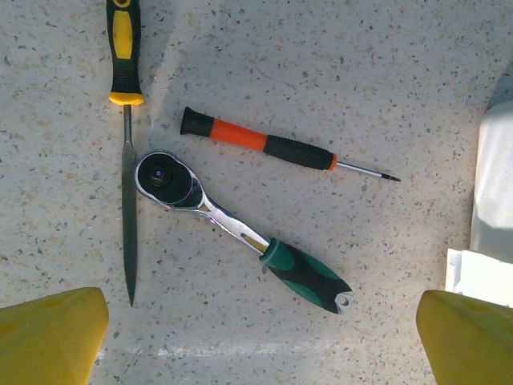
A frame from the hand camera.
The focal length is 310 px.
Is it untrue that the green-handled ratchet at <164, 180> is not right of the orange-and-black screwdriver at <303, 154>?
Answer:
no
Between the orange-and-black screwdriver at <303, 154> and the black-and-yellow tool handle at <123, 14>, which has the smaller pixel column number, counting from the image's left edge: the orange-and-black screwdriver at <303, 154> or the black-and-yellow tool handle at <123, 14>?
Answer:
the black-and-yellow tool handle
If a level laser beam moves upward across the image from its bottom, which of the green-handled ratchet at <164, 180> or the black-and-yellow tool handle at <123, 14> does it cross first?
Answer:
the green-handled ratchet
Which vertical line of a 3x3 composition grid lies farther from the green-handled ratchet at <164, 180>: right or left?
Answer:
right
